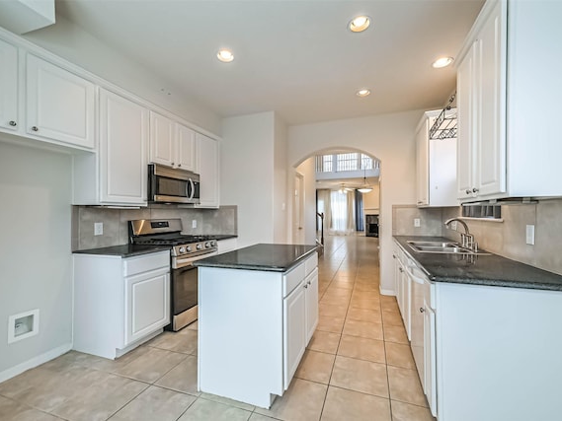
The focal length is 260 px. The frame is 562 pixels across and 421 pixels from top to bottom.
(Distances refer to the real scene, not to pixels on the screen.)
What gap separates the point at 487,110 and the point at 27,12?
8.97 ft

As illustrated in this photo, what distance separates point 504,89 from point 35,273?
3399mm

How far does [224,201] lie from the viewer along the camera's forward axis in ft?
13.5

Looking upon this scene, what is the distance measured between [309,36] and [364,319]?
2922mm

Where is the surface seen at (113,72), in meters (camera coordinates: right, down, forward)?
(-1.54, -1.27, 2.41)

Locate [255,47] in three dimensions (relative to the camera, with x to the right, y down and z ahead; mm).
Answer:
(-231, -1470, 2373)

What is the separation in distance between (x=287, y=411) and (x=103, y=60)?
3.11 m

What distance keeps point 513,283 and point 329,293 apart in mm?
2837

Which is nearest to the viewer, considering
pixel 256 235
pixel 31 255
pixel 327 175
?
pixel 31 255

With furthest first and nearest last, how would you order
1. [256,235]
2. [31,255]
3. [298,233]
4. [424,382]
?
[298,233] → [256,235] → [31,255] → [424,382]

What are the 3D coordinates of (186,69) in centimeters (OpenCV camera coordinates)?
(-99, -147, 275)

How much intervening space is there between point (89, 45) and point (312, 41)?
1883 millimetres

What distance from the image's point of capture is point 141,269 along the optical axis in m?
2.39

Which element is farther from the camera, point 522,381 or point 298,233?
point 298,233

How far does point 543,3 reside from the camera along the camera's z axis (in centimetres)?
124

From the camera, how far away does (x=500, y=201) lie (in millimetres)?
1690

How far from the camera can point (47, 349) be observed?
2193 mm

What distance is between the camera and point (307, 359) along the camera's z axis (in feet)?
7.21

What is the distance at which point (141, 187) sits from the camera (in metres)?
2.71

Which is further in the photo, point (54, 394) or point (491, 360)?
point (54, 394)

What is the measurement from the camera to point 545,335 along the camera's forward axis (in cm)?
127

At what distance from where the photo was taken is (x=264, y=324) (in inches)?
64.8
